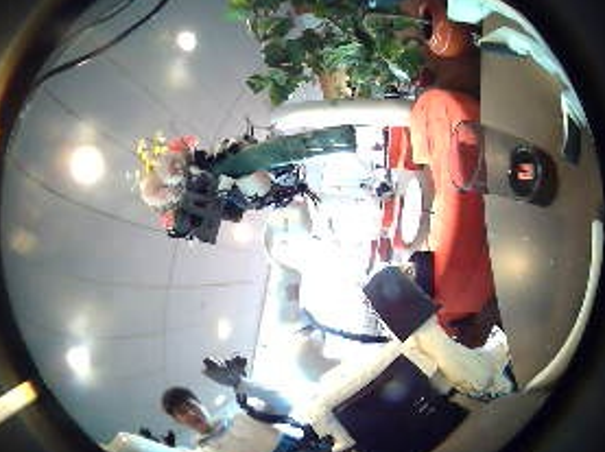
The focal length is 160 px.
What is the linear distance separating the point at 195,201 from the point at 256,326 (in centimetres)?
362.0

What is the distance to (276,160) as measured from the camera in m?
0.175

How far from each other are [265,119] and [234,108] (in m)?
0.837

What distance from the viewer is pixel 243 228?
8.597ft

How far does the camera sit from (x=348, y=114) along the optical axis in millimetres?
2477

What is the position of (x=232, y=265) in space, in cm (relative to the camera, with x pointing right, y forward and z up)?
(-109.3, 243.4, -62.3)

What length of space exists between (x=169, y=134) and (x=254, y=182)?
2002 mm

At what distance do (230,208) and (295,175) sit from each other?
0.139m

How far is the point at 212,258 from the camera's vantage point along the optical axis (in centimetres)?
207.0

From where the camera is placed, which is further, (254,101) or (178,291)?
(254,101)

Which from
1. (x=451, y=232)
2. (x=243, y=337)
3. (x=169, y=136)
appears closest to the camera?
(x=451, y=232)

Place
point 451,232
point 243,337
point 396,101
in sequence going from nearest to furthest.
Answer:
point 451,232 < point 396,101 < point 243,337

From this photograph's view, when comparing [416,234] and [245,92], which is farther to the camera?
[245,92]

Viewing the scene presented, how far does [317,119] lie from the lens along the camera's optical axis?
2711 millimetres

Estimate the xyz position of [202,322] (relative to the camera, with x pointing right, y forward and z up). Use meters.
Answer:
(-1.378, 1.857, -1.342)

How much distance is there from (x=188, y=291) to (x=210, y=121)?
2.230m

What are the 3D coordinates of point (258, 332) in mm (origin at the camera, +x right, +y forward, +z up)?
(-919, 3077, -2282)

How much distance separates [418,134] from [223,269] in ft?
10.990

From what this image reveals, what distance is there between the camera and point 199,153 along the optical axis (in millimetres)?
227

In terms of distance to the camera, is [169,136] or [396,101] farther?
[396,101]

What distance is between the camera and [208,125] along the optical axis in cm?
175.7

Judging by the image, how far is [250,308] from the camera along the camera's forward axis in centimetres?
284.8

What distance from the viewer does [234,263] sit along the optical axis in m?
2.480
